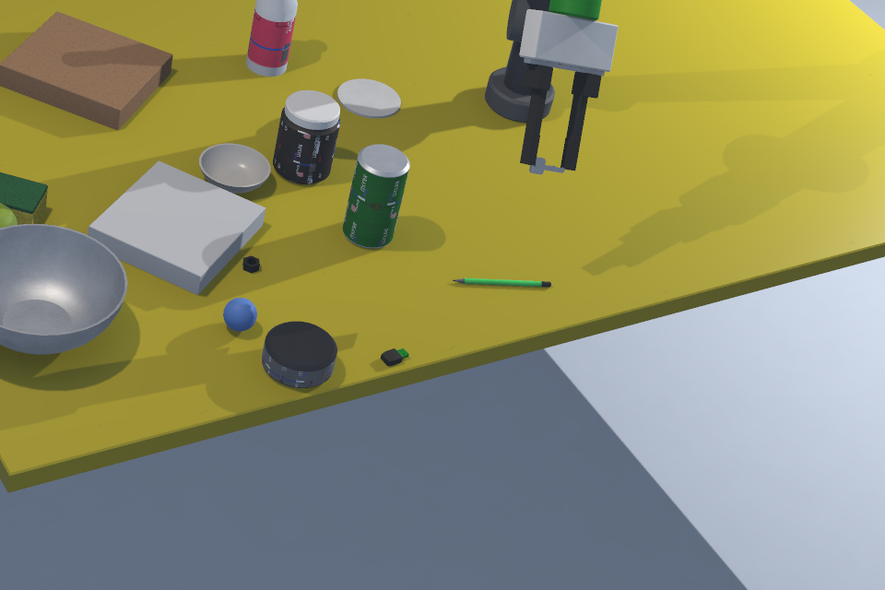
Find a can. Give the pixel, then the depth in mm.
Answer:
[375,195], 2361 mm

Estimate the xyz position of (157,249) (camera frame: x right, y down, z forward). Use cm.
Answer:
(-34.3, -5.5, 228.6)

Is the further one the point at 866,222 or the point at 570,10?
the point at 866,222

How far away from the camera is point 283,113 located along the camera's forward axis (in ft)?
8.056

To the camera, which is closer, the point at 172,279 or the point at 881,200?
the point at 172,279

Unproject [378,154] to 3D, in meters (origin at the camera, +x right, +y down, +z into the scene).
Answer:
(-0.080, -0.175, 2.368)

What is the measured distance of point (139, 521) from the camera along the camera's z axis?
286.0 cm

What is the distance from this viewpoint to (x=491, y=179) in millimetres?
2588

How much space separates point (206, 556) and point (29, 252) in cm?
76.4

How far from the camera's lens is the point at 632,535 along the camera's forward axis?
10.001ft

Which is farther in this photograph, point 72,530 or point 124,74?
point 72,530

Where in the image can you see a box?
(86,70)

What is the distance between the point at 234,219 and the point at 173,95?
30.9 cm

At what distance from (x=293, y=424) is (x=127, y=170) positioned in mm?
759

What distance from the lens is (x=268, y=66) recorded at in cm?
265.7

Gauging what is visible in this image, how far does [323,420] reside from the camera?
10.186 ft

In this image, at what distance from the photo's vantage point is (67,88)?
98.18 inches

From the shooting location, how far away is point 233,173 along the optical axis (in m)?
2.474

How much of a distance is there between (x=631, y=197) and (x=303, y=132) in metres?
0.483
